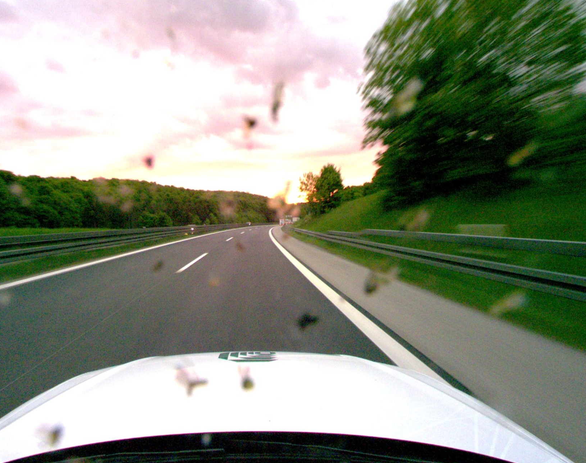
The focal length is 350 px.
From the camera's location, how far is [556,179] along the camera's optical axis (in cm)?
1503

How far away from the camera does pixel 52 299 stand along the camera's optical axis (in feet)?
21.3

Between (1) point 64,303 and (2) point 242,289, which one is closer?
(1) point 64,303

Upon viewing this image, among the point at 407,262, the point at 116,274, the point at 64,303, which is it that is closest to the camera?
the point at 64,303

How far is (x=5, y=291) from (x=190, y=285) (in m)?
4.21

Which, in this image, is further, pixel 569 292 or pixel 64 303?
pixel 64 303

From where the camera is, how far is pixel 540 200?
13463mm

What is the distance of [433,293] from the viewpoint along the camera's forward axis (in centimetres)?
776

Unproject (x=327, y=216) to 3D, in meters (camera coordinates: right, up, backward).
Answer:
(4.88, 2.40, -54.59)

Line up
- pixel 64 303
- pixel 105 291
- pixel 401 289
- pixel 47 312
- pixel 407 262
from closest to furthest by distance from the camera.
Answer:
pixel 47 312, pixel 64 303, pixel 105 291, pixel 401 289, pixel 407 262

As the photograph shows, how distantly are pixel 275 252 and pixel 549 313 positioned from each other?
516 inches

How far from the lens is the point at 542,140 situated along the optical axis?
51.3 feet

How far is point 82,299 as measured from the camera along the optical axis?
665 centimetres

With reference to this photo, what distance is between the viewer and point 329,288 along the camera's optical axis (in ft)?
27.1

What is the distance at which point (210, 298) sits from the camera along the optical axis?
696 cm

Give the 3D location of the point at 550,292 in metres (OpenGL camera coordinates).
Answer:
(3.48, -0.82, -5.44)

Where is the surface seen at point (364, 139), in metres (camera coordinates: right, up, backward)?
(5.30, 7.10, -28.05)

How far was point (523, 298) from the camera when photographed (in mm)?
7110

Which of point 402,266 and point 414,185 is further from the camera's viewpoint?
point 414,185

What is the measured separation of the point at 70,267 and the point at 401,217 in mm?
18143

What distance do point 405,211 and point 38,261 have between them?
20264 millimetres

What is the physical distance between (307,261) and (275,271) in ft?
9.62

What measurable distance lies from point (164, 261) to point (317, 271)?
6.27 m
